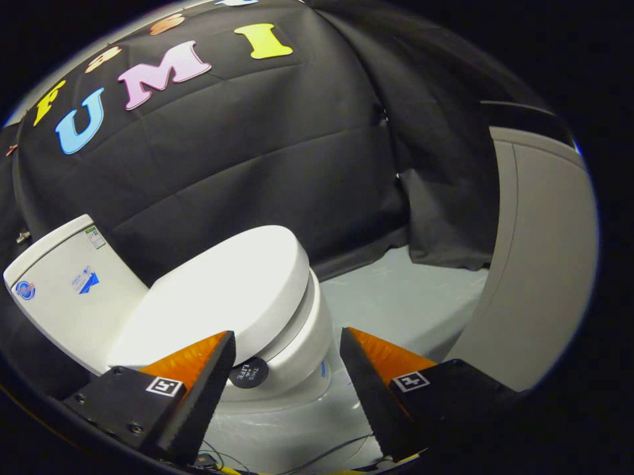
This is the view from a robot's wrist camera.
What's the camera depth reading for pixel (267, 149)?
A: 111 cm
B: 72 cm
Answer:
B
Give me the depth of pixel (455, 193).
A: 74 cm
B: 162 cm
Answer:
A
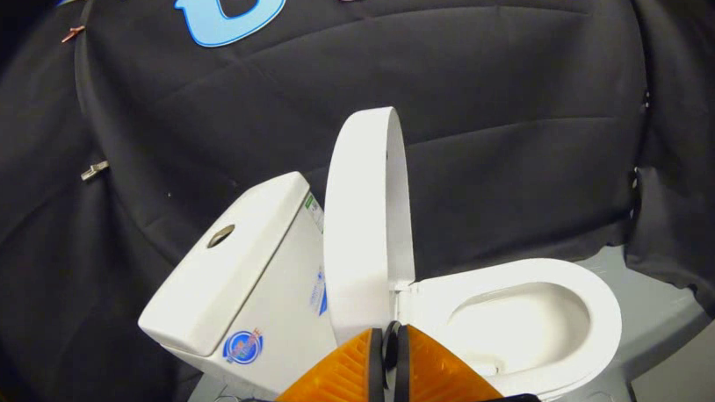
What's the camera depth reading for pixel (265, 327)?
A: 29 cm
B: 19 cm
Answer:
A
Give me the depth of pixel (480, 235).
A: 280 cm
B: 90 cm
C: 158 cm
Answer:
B
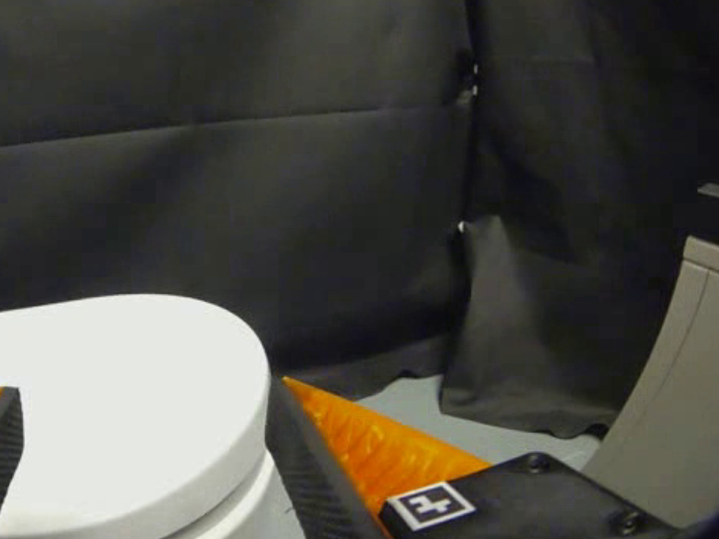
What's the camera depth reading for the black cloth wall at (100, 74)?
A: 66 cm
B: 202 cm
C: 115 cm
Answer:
A
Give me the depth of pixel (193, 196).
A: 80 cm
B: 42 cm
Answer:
A
